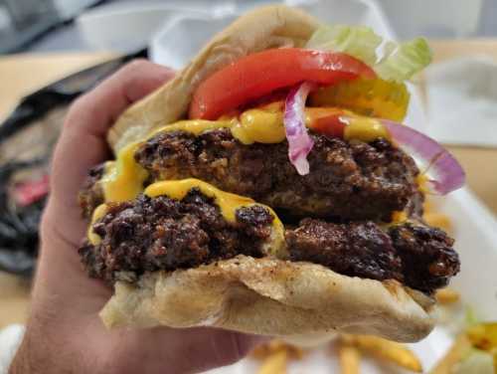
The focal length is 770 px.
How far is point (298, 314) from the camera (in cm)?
22.5
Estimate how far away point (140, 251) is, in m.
0.221
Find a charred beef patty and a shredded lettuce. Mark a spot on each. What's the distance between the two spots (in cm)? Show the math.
Charred beef patty: at (220, 238), depth ≈ 21.9 cm
Shredded lettuce: at (369, 47), depth ≈ 24.1 cm
Offset in the image plane ≈ 7.4 cm
Depth offset = 24.1 - 21.9 = 2.2 cm
Total distance = sqrt(offset in the image plane^2 + depth offset^2) = sqrt(7.4^2 + 2.2^2) = 7.7 cm
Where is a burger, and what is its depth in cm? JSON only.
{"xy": [275, 188], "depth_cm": 23.4}
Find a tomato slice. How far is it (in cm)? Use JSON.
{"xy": [270, 78], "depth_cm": 23.4}
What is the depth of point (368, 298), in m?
0.210
